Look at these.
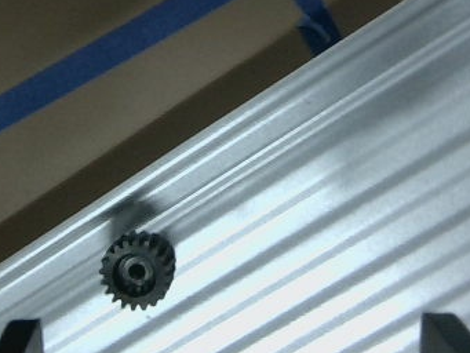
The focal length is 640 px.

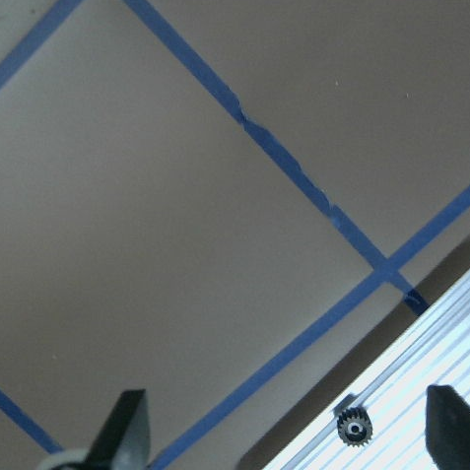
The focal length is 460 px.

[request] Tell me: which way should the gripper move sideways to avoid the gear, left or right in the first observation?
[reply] right
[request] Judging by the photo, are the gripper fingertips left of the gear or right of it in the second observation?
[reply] left
